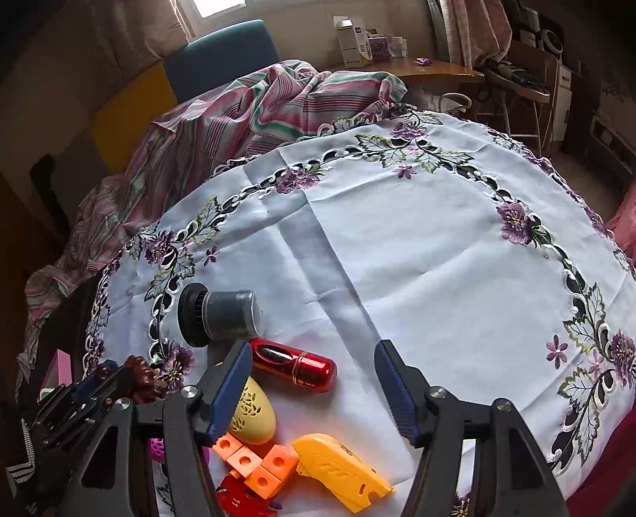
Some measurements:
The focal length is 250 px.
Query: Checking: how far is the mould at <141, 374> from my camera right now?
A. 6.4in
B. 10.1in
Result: A.
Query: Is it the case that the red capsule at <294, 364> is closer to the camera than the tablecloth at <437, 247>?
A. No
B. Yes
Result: B.
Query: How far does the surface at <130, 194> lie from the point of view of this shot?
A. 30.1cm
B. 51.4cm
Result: B.
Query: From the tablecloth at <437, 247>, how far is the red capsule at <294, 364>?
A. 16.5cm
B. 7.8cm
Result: A.
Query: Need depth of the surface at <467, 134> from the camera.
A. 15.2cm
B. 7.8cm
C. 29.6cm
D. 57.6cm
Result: C.
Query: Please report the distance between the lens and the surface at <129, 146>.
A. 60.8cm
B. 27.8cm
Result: A.
